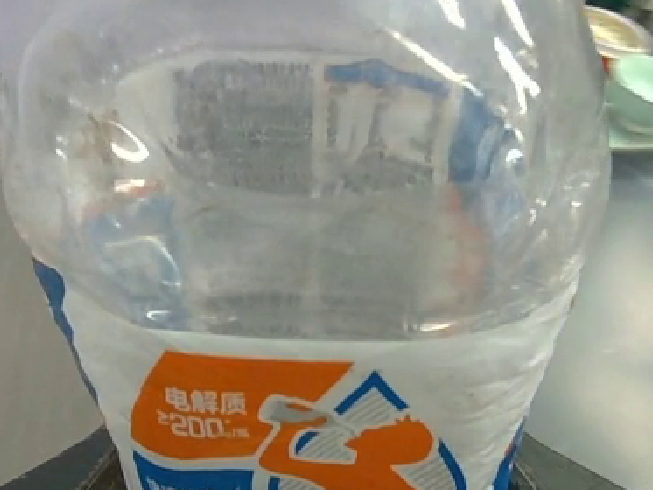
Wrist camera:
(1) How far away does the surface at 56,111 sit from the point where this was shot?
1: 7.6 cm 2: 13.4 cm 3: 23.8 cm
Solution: 1: 7.6 cm
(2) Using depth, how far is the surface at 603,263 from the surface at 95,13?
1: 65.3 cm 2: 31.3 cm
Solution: 1: 65.3 cm
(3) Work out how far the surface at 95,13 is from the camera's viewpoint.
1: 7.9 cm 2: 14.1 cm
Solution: 1: 7.9 cm
